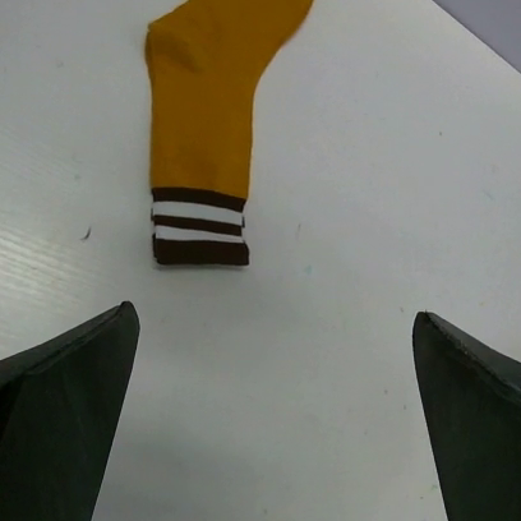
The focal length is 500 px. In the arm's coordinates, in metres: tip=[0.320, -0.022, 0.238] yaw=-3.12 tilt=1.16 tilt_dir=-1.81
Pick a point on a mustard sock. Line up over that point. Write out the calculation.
Mustard sock: pixel (210, 50)
Going straight down, the gripper lands at: (123, 344)
Offset right in the picture ≈ 0.044 m
Offset up in the picture ≈ 0.230 m
Picture right, in the arm's axes = (cos(yaw), sin(yaw)) = (cos(-3.12), sin(-3.12)) = (-1.000, -0.022)
Picture up, in the arm's axes = (-sin(yaw), cos(yaw)) = (0.022, -1.000)
Move = offset right × picture right + offset up × picture up = 0.044 × (-1.000, -0.022) + 0.230 × (0.022, -1.000) = (-0.039, -0.231) m
New position = tip + move = (0.320, -0.022) + (-0.039, -0.231) = (0.281, -0.253) m
Length of the move = √((-0.039)² + (-0.231)²) = 0.234 m
Lined up already (within 0.02 m)? 0.234 ≥ 0.02, so no
